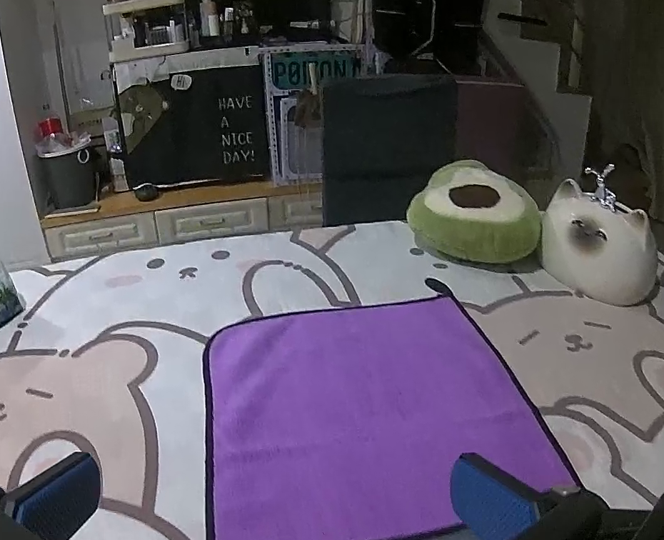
Determine whether pixel (x=58, y=336) is positioned farther from the camera than pixel (x=276, y=130). (yes/no)
no

does pixel (x=71, y=371) sit further than 0.8 m away from the lens
(yes/no)
no

Estimate the camera's range to pixel (x=310, y=189). (Unit: m) A rough figure will do.
about 2.3 m

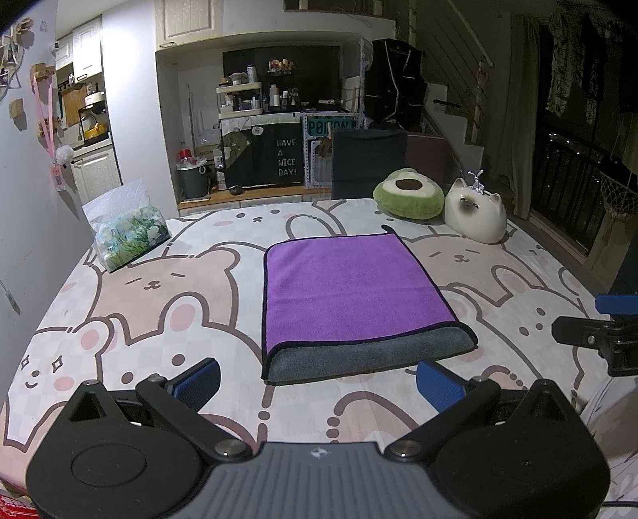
Determine whether pixel (x=205, y=74) is positioned farther from the camera than pixel (x=226, y=300). (yes/no)
yes

does pixel (x=305, y=187) sit further than 3 m away from the lens
(yes/no)
no

Estimate the camera's range to pixel (x=517, y=121). (Unit: m) A rough figure will do.
about 2.2 m

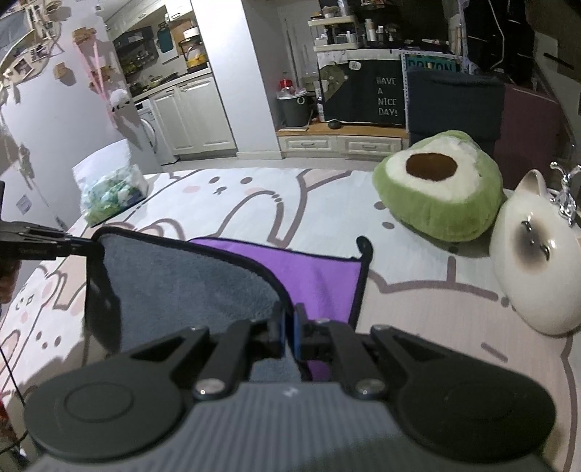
Determine whether pixel (x=181, y=149) is positioned farther from the camera than pixel (x=523, y=241). (yes/no)
yes

does pixel (x=366, y=146) sit further than 1 m away from the lens
(yes/no)
yes

Estimate the camera's range to pixel (x=326, y=29). (Unit: m) A rough figure will do.
about 1.4 m

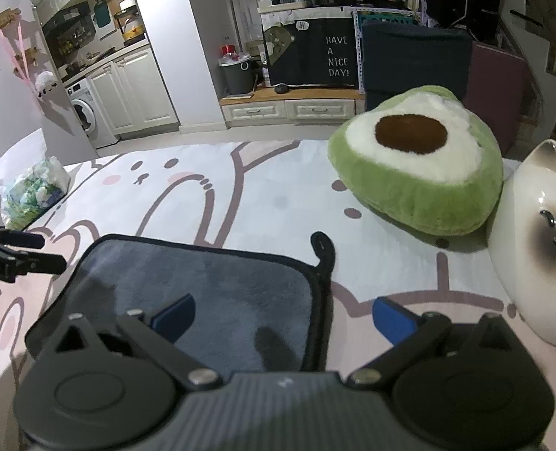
Determine whether pixel (x=469, y=344) is positioned farther from the camera than pixel (x=127, y=165). (yes/no)
no

does pixel (x=421, y=89) sit further than 0.4 m away from the lens
(yes/no)
no

Estimate the camera's range to pixel (x=141, y=24). (Unit: m) A rough figure will do.
about 1.5 m

